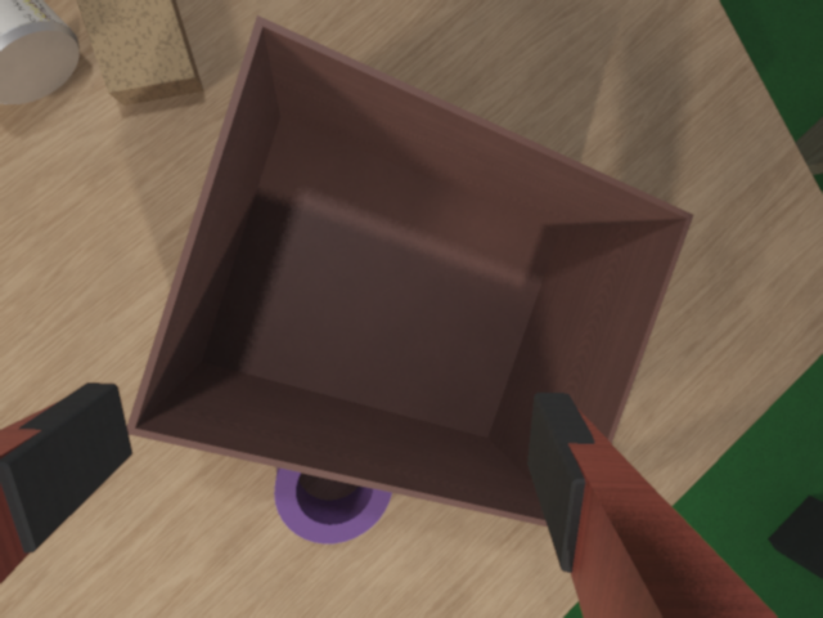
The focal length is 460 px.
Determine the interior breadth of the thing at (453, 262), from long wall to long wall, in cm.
25.0 centimeters
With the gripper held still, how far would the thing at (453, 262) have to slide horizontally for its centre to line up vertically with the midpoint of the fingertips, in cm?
8.4 centimeters
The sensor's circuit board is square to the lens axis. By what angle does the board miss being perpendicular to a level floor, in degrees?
76 deg
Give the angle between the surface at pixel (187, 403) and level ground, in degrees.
90 deg
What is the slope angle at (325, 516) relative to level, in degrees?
90 deg
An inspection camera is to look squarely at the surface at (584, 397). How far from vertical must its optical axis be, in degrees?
90 deg
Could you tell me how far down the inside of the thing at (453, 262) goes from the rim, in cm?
18.0 centimeters
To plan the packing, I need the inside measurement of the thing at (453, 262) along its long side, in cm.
32.0 centimeters
